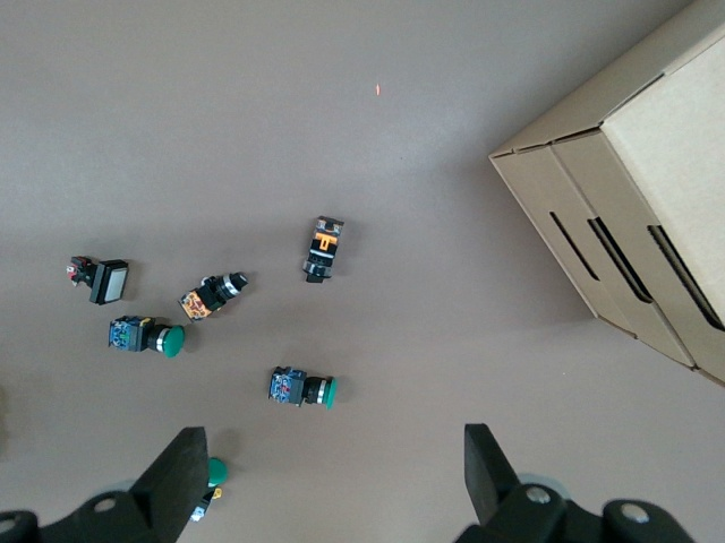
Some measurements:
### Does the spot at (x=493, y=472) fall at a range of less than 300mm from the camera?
Yes.

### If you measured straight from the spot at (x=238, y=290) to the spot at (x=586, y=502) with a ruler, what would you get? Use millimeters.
540

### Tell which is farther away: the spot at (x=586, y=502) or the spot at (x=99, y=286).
spot at (x=586, y=502)

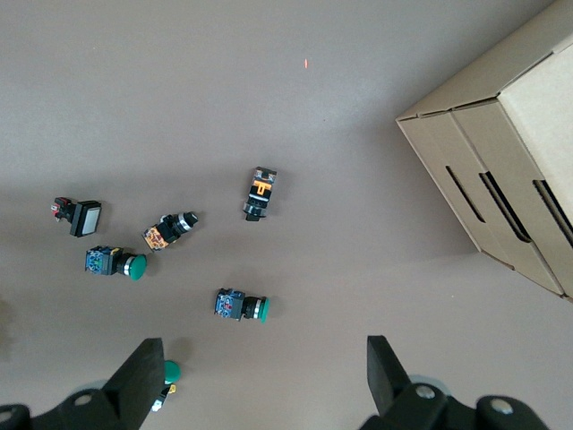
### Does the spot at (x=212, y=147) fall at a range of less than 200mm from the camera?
No.

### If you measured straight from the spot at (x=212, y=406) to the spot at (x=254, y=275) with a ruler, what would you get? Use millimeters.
248

